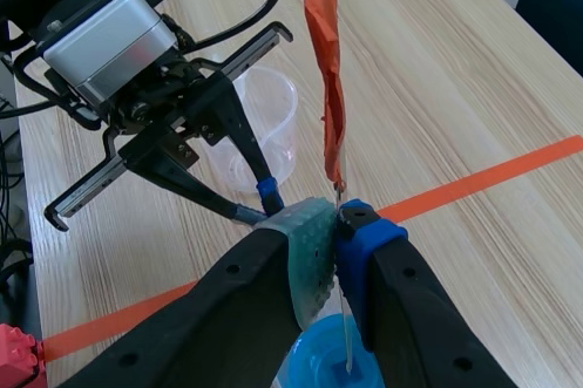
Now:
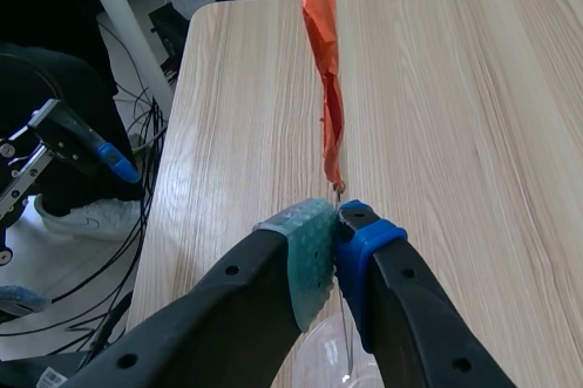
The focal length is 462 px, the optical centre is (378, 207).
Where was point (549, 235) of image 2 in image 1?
[366, 38]
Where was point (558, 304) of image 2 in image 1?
[383, 76]
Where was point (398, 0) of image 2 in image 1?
out of view
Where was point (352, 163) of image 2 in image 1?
[196, 26]
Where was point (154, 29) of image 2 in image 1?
out of view
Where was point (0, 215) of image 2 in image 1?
out of view
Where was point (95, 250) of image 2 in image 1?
out of view
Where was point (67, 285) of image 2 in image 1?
out of view
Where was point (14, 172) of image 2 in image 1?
out of view
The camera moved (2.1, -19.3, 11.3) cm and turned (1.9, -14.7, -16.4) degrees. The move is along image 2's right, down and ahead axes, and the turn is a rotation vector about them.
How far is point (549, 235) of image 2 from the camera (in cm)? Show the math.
Same point in image 1: (366, 38)
Lens distortion: small
With the camera's turn undone = (366, 38) rotated by (-1.9, 14.7, 16.4) degrees = (533, 69)
Parallax in y = 69 - 235 = -166 px
Pixels from centre = 69 - 207 = -138 px
Depth = (focal length × move down - pixels from centre × move ahead) / parallax = (462 × (-19.3) - (-138) × 11.3) / (-166) = (-8916.6 - (-1559.4)) / (-166) = -7357.2 / (-166) = 44.3 cm
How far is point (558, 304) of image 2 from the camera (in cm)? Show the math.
Same point in image 1: (383, 76)
Lens distortion: small
With the camera's turn undone = (383, 76) rotated by (-1.9, 14.7, 16.4) degrees = (539, 111)
Parallax in y = 111 - 304 = -193 px
Pixels from centre = 111 - 207 = -96 px
Depth = (focal length × move down - pixels from centre × move ahead) / parallax = (462 × (-19.3) - (-96) × 11.3) / (-193) = (-8916.6 - (-1084.8)) / (-193) = -7831.8 / (-193) = 40.6 cm
